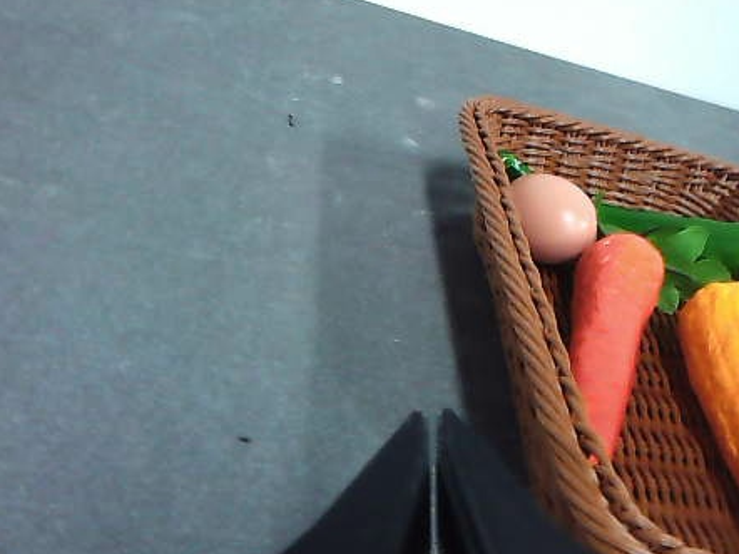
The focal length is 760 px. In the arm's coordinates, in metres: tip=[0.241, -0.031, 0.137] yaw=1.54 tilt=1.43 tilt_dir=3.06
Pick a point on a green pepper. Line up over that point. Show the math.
Green pepper: at (713, 248)
Where the gripper would land: below the picture
Error right in the picture ≈ 0.168 m
Error up in the picture ≈ 0.248 m
Picture right, in the arm's axes = (cos(yaw), sin(yaw)) = (cos(1.54), sin(1.54)) = (0.031, 1.000)
Picture up, in the arm's axes = (-sin(yaw), cos(yaw)) = (-1.000, 0.031)
Move = error right * picture right + error up * picture up = 0.168 * (0.031, 1.000) + 0.248 * (-1.000, 0.031) = (-0.243, 0.176) m
Goal = tip + move = (0.241, -0.031) + (-0.243, 0.176) = (-0.002, 0.145) m
Length of the move = sqrt((-0.243)^2 + 0.176^2) = 0.300 m
Lined up to begin with (within 0.02 m)? 0.300 >= 0.02, so no
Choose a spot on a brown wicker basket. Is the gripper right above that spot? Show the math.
Brown wicker basket: at (539, 399)
Where the gripper would land: below the picture
Error right in the picture ≈ 0.050 m
Error up in the picture ≈ 0.086 m
Picture right, in the arm's axes = (cos(yaw), sin(yaw)) = (cos(1.54), sin(1.54)) = (0.031, 1.000)
Picture up, in the arm's axes = (-sin(yaw), cos(yaw)) = (-1.000, 0.031)
Move = error right * picture right + error up * picture up = 0.050 * (0.031, 1.000) + 0.086 * (-1.000, 0.031) = (-0.084, 0.053) m
Goal = tip + move = (0.241, -0.031) + (-0.084, 0.053) = (0.157, 0.022) m
Length of the move = sqrt((-0.084)^2 + 0.053^2) = 0.099 m
Lined up (within 0.02 m)? 0.099 >= 0.02, so no
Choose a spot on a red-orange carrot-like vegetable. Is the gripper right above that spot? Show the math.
Red-orange carrot-like vegetable: at (616, 332)
Where the gripper would land: below the picture
Error right in the picture ≈ 0.099 m
Error up in the picture ≈ 0.160 m
Picture right, in the arm's axes = (cos(yaw), sin(yaw)) = (cos(1.54), sin(1.54)) = (0.031, 1.000)
Picture up, in the arm's axes = (-sin(yaw), cos(yaw)) = (-1.000, 0.031)
Move = error right * picture right + error up * picture up = 0.099 * (0.031, 1.000) + 0.160 * (-1.000, 0.031) = (-0.157, 0.104) m
Goal = tip + move = (0.241, -0.031) + (-0.157, 0.104) = (0.084, 0.073) m
Length of the move = sqrt((-0.157)^2 + 0.104^2) = 0.188 m
Lined up (within 0.02 m)? 0.188 >= 0.02, so no
